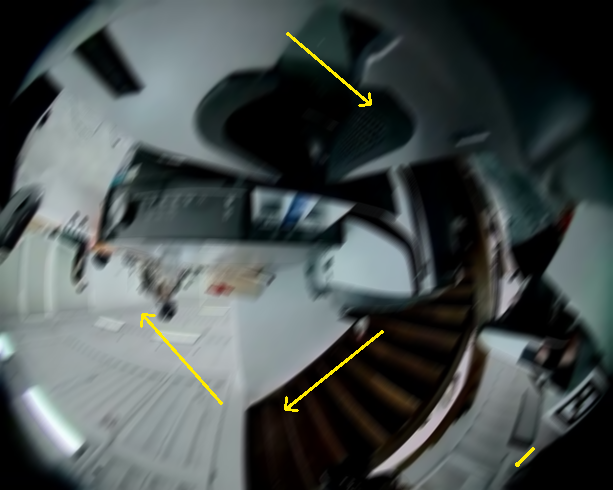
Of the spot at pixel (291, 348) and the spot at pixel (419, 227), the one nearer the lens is the spot at pixel (419, 227).
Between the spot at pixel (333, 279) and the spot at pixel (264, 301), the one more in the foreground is the spot at pixel (333, 279).
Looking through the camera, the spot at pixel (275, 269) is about 1694 millimetres away.
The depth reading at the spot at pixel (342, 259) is 563 millimetres.
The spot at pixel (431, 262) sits 471 millimetres from the camera.
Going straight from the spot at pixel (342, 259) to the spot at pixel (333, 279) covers 127 millimetres.
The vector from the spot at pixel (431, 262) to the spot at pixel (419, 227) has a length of 152 millimetres.
